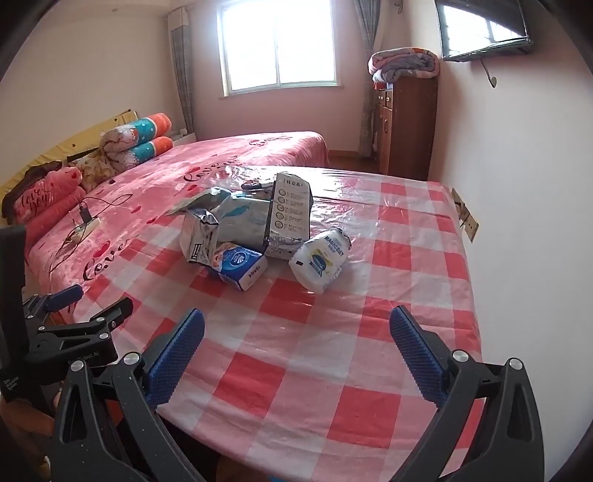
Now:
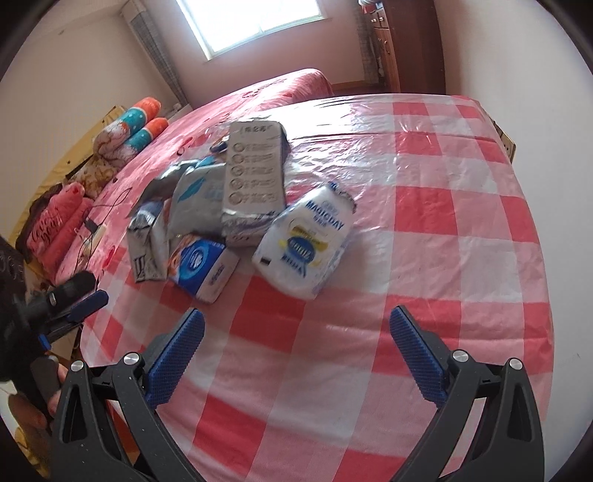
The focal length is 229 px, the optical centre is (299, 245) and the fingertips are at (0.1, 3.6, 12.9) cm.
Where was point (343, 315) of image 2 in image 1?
[339, 304]
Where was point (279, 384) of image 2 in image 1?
[296, 342]
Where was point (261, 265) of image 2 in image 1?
[296, 265]
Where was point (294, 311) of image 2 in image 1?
[307, 300]
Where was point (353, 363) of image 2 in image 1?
[345, 331]
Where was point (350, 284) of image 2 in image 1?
[343, 288]
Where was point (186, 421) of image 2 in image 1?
[209, 377]
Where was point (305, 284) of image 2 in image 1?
[320, 281]
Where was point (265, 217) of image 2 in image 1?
[296, 240]
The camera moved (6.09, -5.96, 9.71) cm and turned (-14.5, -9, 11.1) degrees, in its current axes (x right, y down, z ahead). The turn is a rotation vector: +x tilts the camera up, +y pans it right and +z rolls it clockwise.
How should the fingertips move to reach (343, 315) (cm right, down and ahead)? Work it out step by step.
Match in image 1: (339, 304)
Lens distortion: small
Without the rotation = (339, 304) rotated by (14.5, 9, -11.1) degrees = (381, 234)
Parallax in y = 234 - 315 = -81 px
Pixels from centre = 234 - 245 = -11 px
Depth = (focal length * move down - pixels from centre * move ahead) / parallax = (229 * (-5.96) - (-11) * 9.71) / (-81) = (-1364.84 - (-106.81)) / (-81) = -1258.03 / (-81) = 15.5 cm
Right of the camera ~ 3.1 cm
Down from the camera ~ 4.9 cm
Offset = (right, down, depth) - fingertips = (3.1, 4.9, 15.5) - (0.1, 3.6, 12.9) = (3.0, 1.3, 2.6) cm
Would the fingertips close on that exact spot? no
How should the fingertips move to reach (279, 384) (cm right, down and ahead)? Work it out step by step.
Match in image 1: (296, 342)
Lens distortion: too large to triangulate
Depth ~ 13.9 cm
Right of the camera ~ -1.4 cm
Down from the camera ~ 9.7 cm
Offset = (right, down, depth) - fingertips = (-1.4, 9.7, 13.9) - (0.1, 3.6, 12.9) = (-1.5, 6.1, 1.0) cm
Would the fingertips close on that exact spot? no
